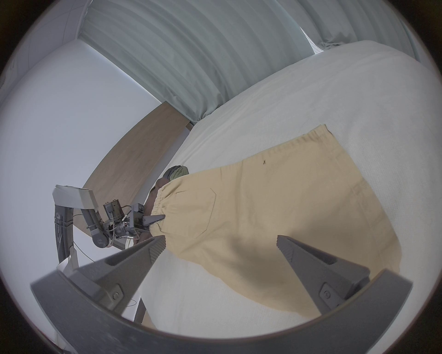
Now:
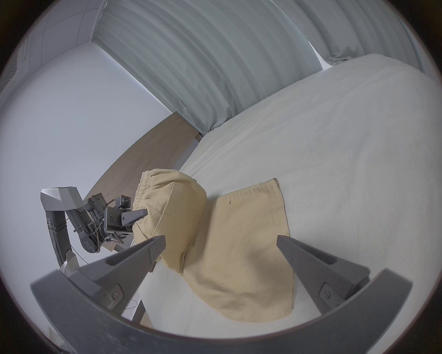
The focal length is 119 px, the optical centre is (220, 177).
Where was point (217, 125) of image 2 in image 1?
[208, 112]
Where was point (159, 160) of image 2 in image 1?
[151, 151]
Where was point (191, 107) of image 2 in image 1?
[180, 95]
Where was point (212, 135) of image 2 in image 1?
[203, 123]
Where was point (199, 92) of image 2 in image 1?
[188, 79]
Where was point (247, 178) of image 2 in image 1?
[237, 158]
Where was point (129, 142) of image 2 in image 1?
[119, 135]
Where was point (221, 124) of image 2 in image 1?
[212, 111]
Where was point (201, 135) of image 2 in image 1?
[192, 123]
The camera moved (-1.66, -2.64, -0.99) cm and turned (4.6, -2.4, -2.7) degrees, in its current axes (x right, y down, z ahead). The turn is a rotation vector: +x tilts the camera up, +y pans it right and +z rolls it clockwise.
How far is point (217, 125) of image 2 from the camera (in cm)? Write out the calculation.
Match in image 1: (208, 112)
Lens distortion: too large to triangulate
Depth: about 128.4 cm
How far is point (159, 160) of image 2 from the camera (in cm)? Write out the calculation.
Match in image 1: (151, 151)
Lens distortion: too large to triangulate
Depth: about 104.1 cm
